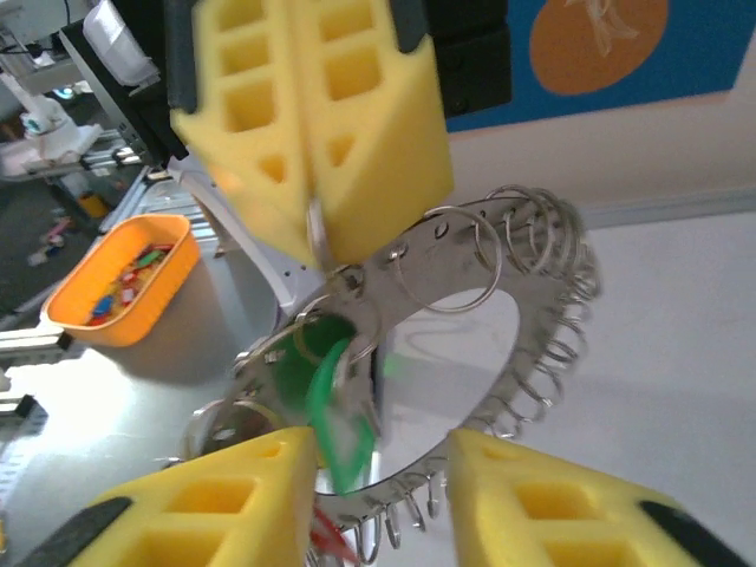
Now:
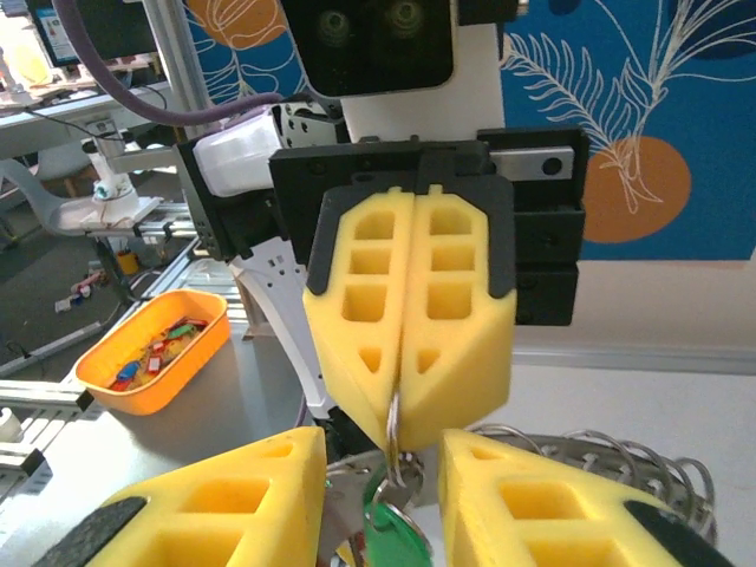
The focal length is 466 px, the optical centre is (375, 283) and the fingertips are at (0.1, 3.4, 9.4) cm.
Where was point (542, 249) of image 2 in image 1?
[463, 10]
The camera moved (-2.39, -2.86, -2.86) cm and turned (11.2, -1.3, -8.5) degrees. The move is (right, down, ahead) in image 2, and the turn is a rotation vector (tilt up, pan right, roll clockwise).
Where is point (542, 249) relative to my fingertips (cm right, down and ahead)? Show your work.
Same point in image 1: (463, 10)
Lens distortion: small
Without the rotation = (463, 10) rotated by (-11.2, 1.3, 8.5) degrees = (496, 135)
Shift in y = 135 - 249 = -114 px
Pixels from centre = 135 - 283 = -148 px
Depth = (focal length × move down - pixels from centre × move ahead) / shift = (466 × (-2.86) - (-148) × (-2.86)) / (-114) = (-1332.76 - 423.28) / (-114) = -1756.04 / (-114) = 15.4 cm
Right of the camera = (x - centre x) × depth / focal length = (542 - 375) × 15.4 / 466 = 5.5 cm
Down from the camera = (y - centre y) × depth / focal length = (249 - 283) × 15.4 / 466 = -1.1 cm
Offset = (right, down, depth) - fingertips = (5.5, -1.1, 15.4) - (0.1, 3.4, 9.4) = (5.4, -4.5, 6.0) cm
If I closed now, would that point be between the fingertips? no
